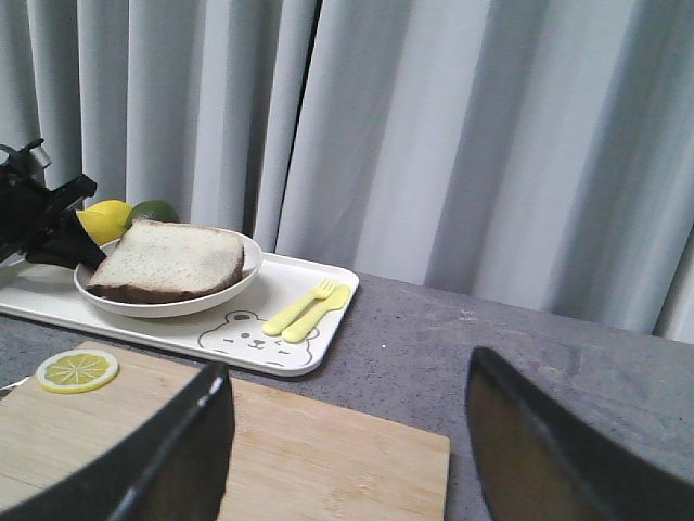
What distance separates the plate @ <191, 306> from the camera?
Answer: Approximately 0.536 meters
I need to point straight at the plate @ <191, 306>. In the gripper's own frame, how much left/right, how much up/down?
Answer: 0.155 meters left, then 0.171 meters down
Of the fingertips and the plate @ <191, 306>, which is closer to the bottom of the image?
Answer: The fingertips
